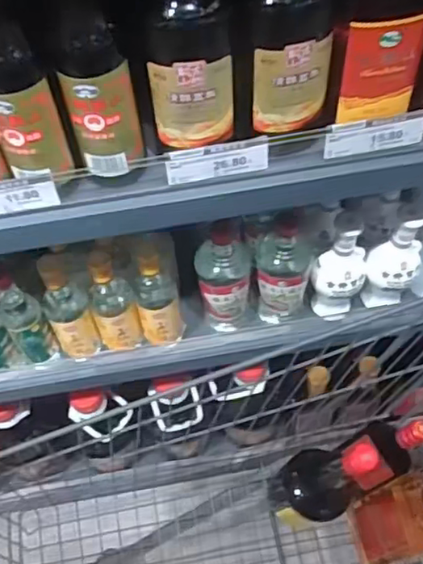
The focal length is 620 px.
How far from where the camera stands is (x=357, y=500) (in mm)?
832

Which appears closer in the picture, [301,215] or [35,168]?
[35,168]

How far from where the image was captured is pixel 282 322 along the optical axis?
0.911 m

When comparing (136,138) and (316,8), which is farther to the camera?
(136,138)

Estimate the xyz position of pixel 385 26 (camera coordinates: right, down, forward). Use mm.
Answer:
(151, -221, 551)

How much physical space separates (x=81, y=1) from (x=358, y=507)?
2.267 feet

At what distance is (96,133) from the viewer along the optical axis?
56.7 cm

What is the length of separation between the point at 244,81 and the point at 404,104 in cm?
16.4

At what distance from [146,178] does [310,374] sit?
56.4 centimetres

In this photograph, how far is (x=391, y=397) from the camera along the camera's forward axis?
84.6 cm

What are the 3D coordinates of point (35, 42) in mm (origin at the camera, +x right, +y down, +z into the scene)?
(-144, -195, 514)

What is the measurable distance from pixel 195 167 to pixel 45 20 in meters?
0.184

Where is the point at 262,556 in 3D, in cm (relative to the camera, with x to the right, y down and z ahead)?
(7.0, 37.3, 81.7)

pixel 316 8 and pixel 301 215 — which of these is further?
pixel 301 215

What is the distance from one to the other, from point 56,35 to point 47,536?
625 millimetres

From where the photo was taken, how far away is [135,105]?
0.572m

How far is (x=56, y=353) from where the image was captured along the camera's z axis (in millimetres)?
895

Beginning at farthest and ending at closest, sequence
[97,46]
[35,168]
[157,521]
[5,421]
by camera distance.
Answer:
[5,421]
[157,521]
[35,168]
[97,46]

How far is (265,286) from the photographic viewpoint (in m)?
0.826

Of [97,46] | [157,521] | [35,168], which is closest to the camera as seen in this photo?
[97,46]

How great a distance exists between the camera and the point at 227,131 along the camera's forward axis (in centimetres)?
60.5

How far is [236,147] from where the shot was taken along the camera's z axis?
60.2 centimetres

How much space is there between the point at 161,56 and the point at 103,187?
150mm
